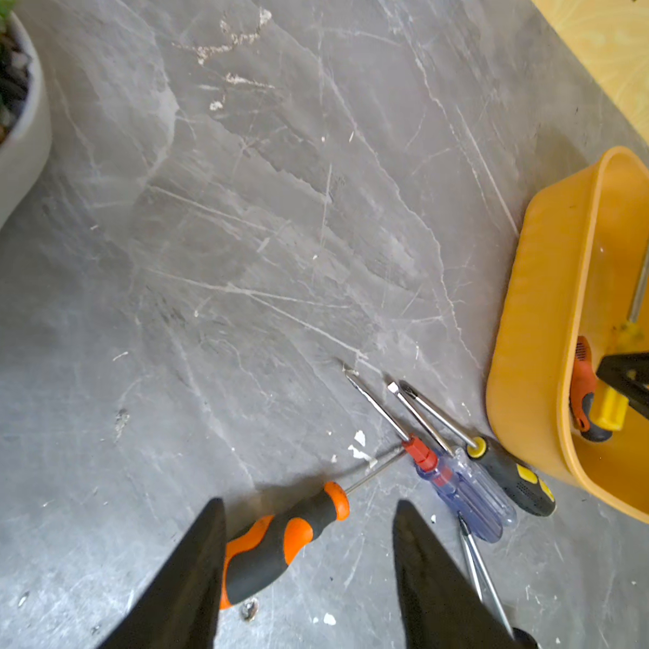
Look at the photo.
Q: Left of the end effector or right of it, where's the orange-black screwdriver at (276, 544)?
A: My answer: left.
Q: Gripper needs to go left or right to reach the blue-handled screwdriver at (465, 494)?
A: Looks like right.
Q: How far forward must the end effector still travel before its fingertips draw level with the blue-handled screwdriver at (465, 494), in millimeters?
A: The blue-handled screwdriver at (465, 494) is 104 millimeters ahead.
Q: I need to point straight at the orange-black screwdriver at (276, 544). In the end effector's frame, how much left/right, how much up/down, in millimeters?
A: It's 14 millimeters to the left and 82 millimeters down in the gripper's frame.
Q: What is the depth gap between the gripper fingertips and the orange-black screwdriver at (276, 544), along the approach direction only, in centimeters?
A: Approximately 4.6 centimeters.
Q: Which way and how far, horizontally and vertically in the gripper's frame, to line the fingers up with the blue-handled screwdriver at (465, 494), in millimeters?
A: In the tool frame, pointing the fingers straight at the blue-handled screwdriver at (465, 494) calls for a shift of 108 millimeters to the right and 122 millimeters down.
